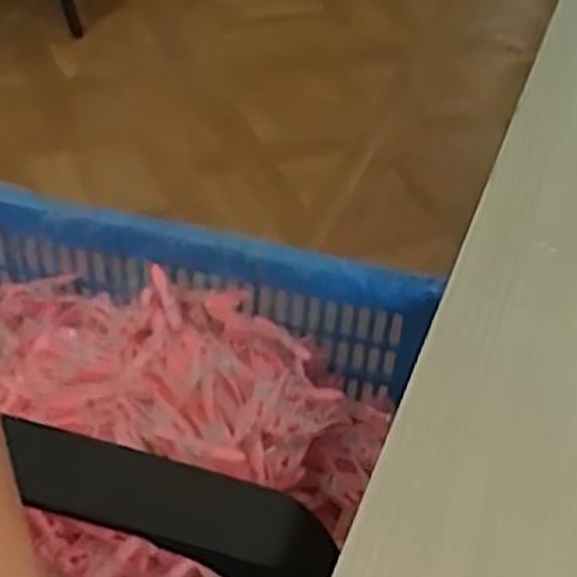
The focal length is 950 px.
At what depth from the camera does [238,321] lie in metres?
0.984

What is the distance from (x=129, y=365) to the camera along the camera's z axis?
87.0 centimetres

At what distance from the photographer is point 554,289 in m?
0.480

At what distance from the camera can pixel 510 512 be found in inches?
13.90

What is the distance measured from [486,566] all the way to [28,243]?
0.768m

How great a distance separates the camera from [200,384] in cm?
83.9

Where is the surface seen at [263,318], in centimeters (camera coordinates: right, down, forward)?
(-2.4, 3.2, 99.0)

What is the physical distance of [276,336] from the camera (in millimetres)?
982

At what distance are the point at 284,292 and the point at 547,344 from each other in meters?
0.563

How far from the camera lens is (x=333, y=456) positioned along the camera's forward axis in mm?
869

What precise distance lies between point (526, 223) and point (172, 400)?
1.344 ft

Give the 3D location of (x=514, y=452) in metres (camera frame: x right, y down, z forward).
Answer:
(0.093, 0.068, 0.381)

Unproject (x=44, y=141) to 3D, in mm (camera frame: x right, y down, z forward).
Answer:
(-425, -252, 1794)

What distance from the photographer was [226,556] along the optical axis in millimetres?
481

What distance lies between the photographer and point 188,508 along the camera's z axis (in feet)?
1.583

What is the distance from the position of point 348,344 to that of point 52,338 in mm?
300
